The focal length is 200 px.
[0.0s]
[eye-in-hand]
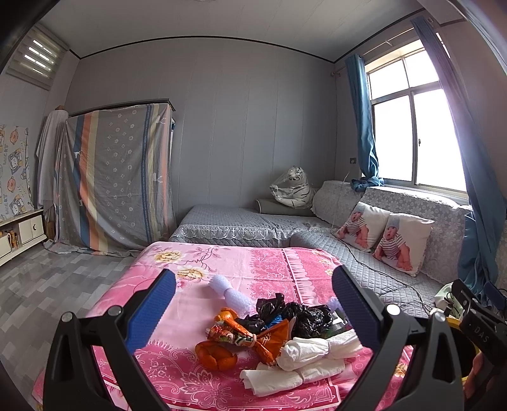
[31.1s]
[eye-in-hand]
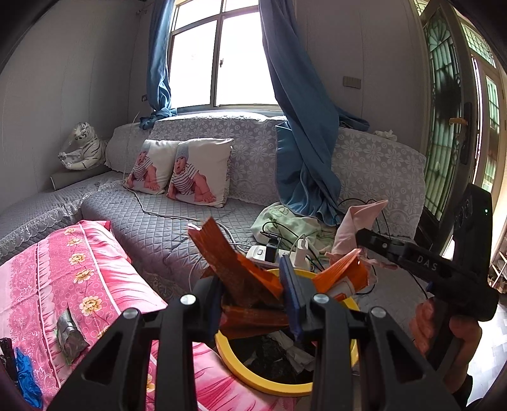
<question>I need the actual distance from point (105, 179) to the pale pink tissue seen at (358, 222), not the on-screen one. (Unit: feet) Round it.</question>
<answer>It's about 6 feet.</answer>
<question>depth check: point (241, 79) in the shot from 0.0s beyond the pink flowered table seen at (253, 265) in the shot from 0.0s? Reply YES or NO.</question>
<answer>YES</answer>
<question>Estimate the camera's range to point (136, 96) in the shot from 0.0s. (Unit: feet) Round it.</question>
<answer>That's 6 feet.</answer>
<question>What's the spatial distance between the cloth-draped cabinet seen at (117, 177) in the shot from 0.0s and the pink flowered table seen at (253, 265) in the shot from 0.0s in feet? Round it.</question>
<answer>Close to 6 feet.</answer>
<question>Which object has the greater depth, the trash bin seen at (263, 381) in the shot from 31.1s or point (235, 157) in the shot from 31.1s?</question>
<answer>Point (235, 157) in the shot from 31.1s is more distant.</answer>
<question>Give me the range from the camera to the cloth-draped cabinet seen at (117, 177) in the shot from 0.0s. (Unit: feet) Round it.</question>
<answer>6 feet or so.</answer>
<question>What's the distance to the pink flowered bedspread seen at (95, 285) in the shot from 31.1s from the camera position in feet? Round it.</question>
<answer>The camera is 1 foot from the pink flowered bedspread seen at (95, 285) in the shot from 31.1s.</answer>
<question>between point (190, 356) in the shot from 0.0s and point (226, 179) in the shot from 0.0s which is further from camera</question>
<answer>Point (226, 179) in the shot from 0.0s is further away.</answer>
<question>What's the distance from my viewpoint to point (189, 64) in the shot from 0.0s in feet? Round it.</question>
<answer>Roughly 7 feet.</answer>
